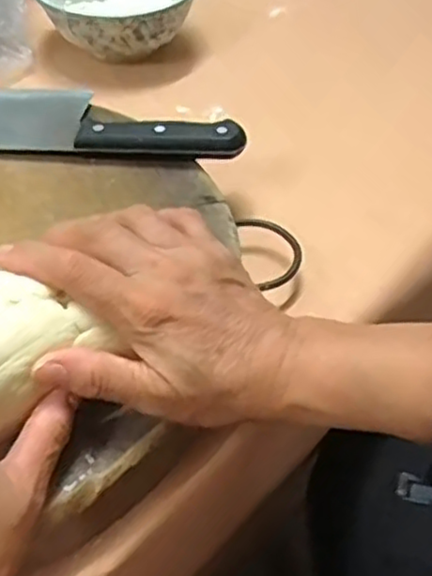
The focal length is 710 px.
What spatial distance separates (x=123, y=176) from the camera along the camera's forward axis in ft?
1.515

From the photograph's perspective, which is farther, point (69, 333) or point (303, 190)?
point (303, 190)

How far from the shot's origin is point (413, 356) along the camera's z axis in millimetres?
306

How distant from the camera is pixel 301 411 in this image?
316 millimetres

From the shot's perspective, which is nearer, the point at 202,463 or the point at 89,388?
the point at 89,388

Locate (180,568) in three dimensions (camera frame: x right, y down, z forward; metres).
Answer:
(-0.017, 0.136, 0.355)

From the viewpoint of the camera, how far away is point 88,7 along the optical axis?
0.679 meters

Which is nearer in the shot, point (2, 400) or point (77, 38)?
point (2, 400)

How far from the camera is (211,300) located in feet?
1.069

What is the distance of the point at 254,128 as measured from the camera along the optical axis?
2.095 ft

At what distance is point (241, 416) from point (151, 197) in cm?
18.0

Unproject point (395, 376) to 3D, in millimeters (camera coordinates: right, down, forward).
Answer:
(76, 37, 304)

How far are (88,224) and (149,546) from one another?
155mm

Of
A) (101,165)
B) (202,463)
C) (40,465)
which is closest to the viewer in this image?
(40,465)

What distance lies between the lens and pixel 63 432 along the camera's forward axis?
0.307 metres

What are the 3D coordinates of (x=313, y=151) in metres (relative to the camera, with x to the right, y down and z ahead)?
(0.087, -0.123, 0.636)

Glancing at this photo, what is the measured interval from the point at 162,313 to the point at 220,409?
0.165ft

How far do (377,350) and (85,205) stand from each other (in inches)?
8.61

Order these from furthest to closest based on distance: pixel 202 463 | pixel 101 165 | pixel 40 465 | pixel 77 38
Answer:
pixel 77 38
pixel 101 165
pixel 202 463
pixel 40 465

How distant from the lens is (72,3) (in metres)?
0.670

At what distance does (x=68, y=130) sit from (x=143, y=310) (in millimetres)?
229

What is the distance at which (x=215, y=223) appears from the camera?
434 millimetres

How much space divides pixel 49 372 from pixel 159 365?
1.84 inches
